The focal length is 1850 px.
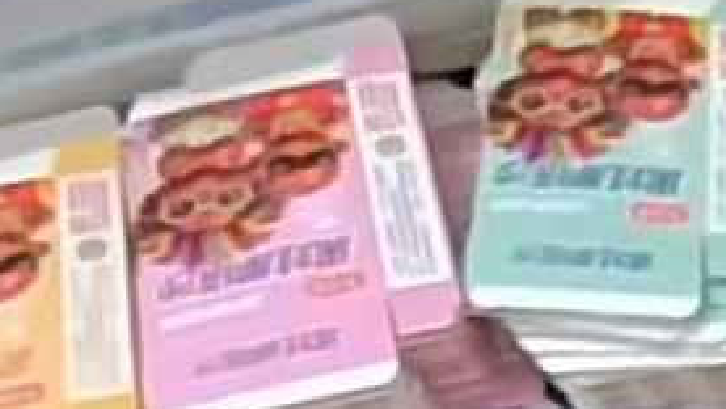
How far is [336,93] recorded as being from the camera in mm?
554

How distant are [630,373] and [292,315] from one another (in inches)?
3.64

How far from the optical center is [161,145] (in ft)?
1.806

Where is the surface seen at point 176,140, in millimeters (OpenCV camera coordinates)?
(-54, -19, 550)

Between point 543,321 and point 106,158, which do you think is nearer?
point 543,321

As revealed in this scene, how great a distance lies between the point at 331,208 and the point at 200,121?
0.057 metres

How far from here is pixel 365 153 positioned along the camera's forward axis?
1.760 ft

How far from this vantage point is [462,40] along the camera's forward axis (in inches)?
24.38

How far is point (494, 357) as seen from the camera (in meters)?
0.518

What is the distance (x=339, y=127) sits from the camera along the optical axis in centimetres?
54.5

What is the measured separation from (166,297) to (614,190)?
12.9 cm

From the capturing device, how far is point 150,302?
1.688 ft

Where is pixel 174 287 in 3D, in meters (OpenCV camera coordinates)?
(-0.052, 0.023, 0.515)

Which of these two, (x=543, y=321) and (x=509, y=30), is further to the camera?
(x=509, y=30)

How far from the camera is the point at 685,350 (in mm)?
492

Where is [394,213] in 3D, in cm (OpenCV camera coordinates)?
(0.9, 0.3, 51.9)

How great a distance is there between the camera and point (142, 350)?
507mm

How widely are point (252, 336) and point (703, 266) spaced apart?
0.408 ft

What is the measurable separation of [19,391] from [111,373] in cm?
2.5
